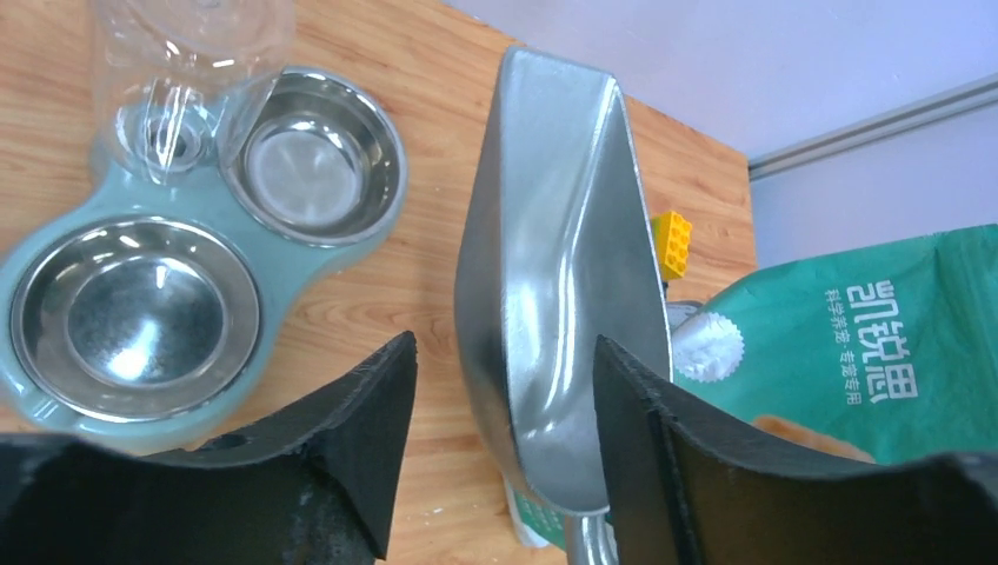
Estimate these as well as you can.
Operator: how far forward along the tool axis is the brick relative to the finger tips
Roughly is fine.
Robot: approx. 28 cm
